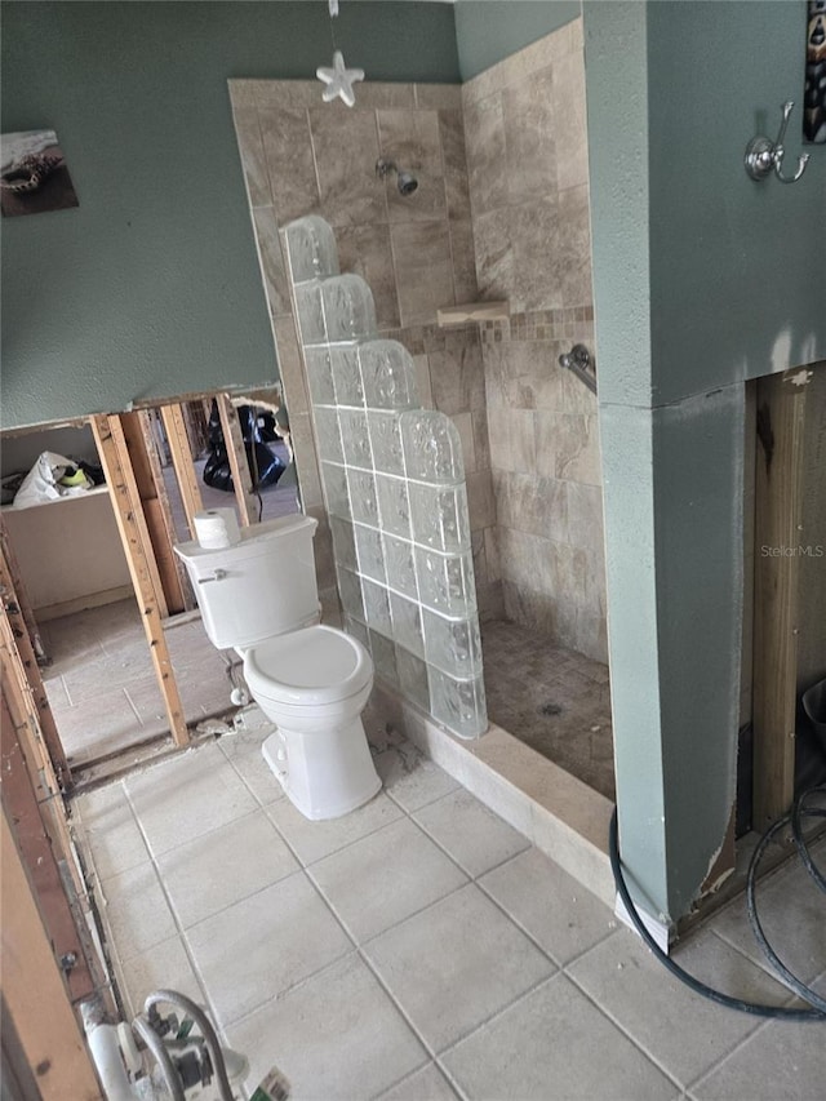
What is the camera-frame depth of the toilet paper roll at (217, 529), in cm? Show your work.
Edges: (194, 528), (240, 528)
Actual span across the view: about 15.7 cm
Span in pixels = 240 - 194 = 46 px
Focal length: about 750 px
Depth = focal length * actual span / span in pixels = 750 * 15.7 / 46 = 256.0 cm
